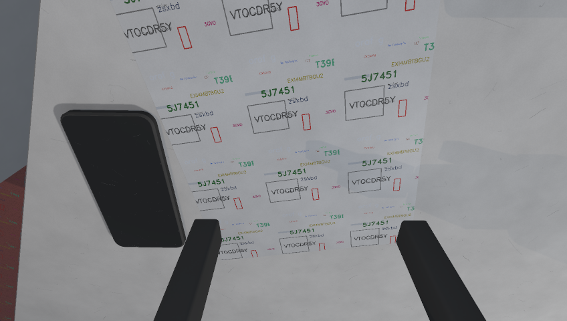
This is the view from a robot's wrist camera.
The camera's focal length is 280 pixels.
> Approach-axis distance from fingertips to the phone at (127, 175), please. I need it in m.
0.108
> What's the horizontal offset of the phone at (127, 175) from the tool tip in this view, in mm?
150 left
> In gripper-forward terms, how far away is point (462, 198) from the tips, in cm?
11.9
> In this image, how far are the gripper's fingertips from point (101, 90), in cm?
19.3
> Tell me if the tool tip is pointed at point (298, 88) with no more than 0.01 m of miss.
No
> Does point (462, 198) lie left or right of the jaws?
right
